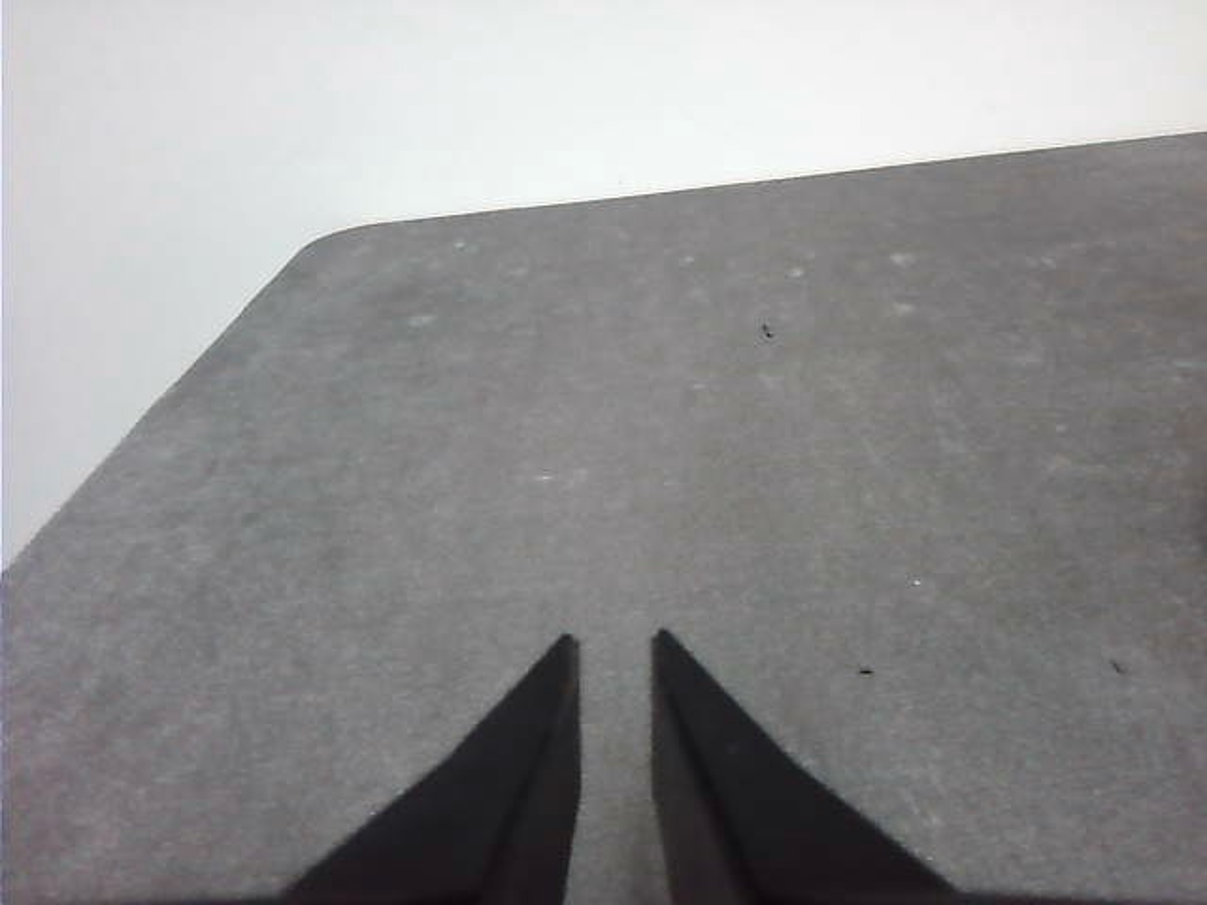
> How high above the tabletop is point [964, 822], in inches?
0.0 inches
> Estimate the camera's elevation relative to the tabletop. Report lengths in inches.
8.2 inches
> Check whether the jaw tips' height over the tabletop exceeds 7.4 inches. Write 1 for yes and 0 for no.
0
